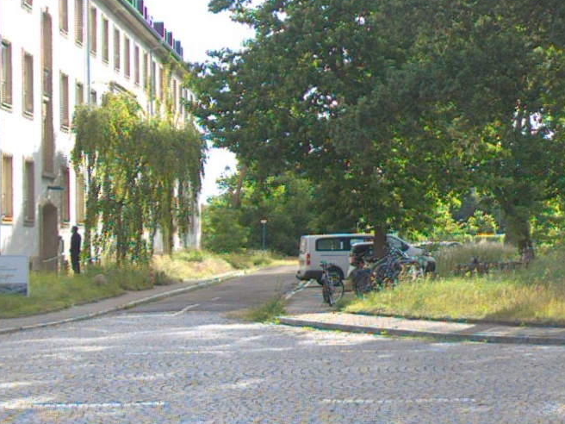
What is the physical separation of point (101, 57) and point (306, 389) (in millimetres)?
49594

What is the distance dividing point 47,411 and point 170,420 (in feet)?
5.38

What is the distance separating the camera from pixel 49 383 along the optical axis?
16160mm

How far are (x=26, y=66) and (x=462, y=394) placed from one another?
38.0 m

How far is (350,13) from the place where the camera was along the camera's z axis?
4141 cm

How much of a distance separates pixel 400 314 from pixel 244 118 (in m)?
16.6

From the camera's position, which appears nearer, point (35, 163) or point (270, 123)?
point (270, 123)

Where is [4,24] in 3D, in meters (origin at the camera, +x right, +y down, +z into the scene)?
(-8.72, -5.67, 46.38)

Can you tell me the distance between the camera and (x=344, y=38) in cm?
4064

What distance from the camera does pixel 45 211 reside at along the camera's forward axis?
53009 mm

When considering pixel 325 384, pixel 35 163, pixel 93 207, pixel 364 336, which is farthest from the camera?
pixel 93 207

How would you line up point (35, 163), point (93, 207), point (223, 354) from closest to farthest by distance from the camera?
point (223, 354)
point (35, 163)
point (93, 207)

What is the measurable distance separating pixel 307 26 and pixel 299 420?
29512mm

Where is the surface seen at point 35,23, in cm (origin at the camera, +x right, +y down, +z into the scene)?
(-848, -623, 5050)

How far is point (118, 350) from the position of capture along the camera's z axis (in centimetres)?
2111

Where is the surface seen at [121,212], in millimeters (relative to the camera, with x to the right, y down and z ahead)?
(-6050, 25, 54690)

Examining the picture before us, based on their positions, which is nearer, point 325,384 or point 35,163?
point 325,384

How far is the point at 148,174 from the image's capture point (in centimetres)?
5447

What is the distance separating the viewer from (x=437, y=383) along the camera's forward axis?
14845mm

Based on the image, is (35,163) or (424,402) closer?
(424,402)

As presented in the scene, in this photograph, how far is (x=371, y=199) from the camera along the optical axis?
42.9 meters

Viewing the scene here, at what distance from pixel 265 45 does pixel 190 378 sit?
26.3 meters

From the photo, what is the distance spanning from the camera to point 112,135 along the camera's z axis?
53796 millimetres
